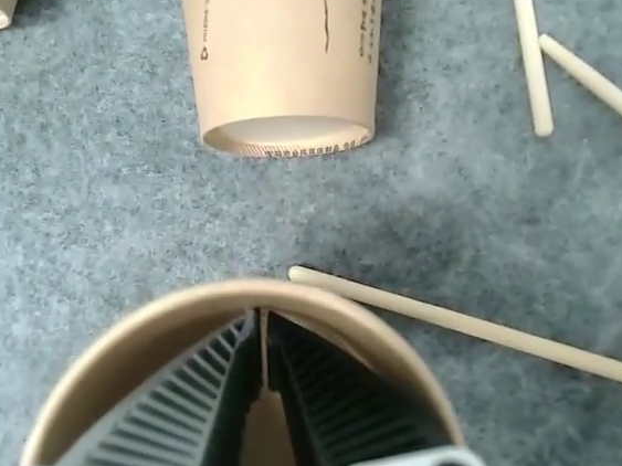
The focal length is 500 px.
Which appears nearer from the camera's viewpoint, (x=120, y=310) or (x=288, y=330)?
(x=288, y=330)

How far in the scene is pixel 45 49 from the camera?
0.604 feet

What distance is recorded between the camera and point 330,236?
160 mm

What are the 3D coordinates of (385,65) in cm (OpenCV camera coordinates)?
(2.4, -5.5, 16.6)

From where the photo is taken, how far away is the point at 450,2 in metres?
0.167

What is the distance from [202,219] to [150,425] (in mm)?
91

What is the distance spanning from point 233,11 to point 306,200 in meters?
0.062

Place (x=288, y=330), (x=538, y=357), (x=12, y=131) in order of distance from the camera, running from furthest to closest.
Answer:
(x=12, y=131)
(x=538, y=357)
(x=288, y=330)

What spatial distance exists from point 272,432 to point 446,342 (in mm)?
58

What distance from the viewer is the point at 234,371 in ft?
0.326

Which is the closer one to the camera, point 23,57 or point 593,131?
point 593,131

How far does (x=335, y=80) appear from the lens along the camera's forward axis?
0.401ft

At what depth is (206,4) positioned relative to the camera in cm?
12.3

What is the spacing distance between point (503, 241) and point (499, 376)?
0.132 feet

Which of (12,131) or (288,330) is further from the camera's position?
(12,131)

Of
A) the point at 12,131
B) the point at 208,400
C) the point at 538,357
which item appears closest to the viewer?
the point at 208,400

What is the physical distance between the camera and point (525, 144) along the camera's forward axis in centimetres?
15.6

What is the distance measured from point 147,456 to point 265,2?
100 millimetres

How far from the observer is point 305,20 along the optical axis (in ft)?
0.392

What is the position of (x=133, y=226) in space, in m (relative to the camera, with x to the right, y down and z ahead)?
(-0.060, -0.002, 0.169)

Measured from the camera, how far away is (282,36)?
119mm

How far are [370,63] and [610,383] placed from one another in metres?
0.112

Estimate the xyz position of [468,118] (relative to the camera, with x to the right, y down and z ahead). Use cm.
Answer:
(5.0, -3.6, 16.0)
